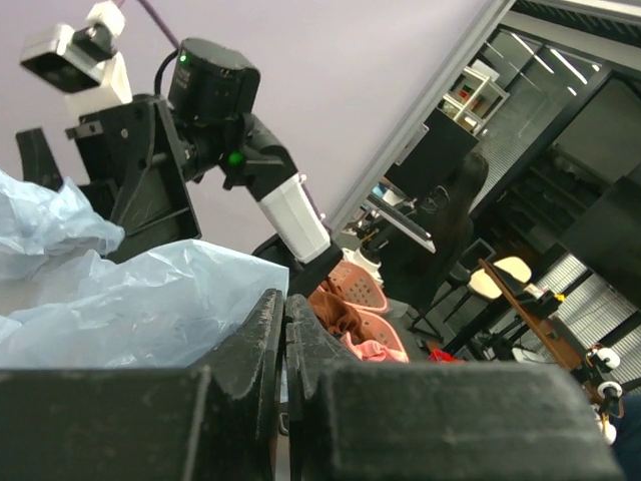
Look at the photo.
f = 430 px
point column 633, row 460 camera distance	101.0 centimetres
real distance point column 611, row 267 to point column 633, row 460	319.5 centimetres
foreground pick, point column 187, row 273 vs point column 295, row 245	point column 187, row 273
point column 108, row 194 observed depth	32.5 centimetres
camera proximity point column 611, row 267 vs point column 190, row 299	point column 190, row 299
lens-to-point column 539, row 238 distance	459.6 centimetres
